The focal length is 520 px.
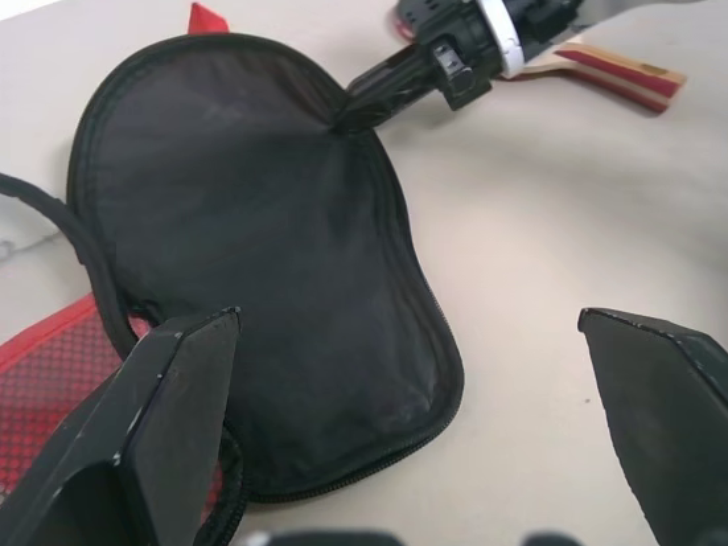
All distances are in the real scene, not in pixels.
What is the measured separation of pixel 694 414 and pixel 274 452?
0.564 feet

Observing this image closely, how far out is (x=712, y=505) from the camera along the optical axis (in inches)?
2.59

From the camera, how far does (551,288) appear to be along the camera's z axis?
0.270 meters

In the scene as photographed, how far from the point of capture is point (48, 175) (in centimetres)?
28.5

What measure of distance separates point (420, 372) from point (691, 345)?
16.7 cm

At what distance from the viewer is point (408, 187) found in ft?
1.018

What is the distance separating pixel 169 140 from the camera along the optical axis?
0.995 ft

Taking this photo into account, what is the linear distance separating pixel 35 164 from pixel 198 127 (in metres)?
0.091

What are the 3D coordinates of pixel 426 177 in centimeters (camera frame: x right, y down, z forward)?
(3.7, -5.8, 31.7)

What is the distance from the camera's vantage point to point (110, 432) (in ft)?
0.200

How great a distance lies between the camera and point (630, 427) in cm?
8.5

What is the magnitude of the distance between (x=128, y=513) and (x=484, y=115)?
13.78 inches

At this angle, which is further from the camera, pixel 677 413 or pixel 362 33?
pixel 362 33

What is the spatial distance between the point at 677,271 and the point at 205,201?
0.858 feet

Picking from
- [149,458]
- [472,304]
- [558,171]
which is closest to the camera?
[149,458]

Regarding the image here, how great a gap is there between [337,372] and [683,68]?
40.8 centimetres

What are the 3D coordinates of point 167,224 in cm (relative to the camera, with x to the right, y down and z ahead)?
(-10.2, -2.5, 27.1)

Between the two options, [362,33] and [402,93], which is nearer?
[402,93]

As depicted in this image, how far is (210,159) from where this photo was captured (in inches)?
11.86

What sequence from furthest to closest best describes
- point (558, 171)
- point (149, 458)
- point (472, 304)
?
point (558, 171)
point (472, 304)
point (149, 458)

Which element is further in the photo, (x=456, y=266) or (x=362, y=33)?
(x=362, y=33)

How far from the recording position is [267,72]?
338 millimetres

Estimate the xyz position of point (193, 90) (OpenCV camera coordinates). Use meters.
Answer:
(-0.105, -0.113, 0.324)
